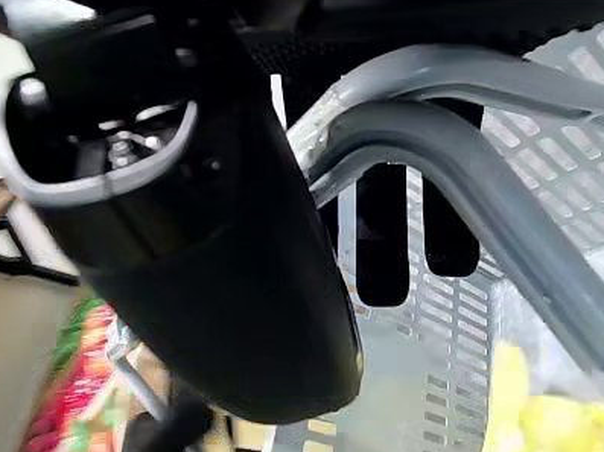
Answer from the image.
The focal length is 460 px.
[request] At what distance from the camera does the spot at x=466, y=373 appear in inches?
[reply] 13.6
[request] between the spot at x=309, y=137 and the spot at x=233, y=302 which is further from camera
[reply] spot at x=309, y=137
[request] How far from the camera would you say the spot at x=186, y=341 is in inches?
[reply] 2.6
[request] Give me the depth of the spot at x=416, y=155. Answer in inches.
[reply] 3.3
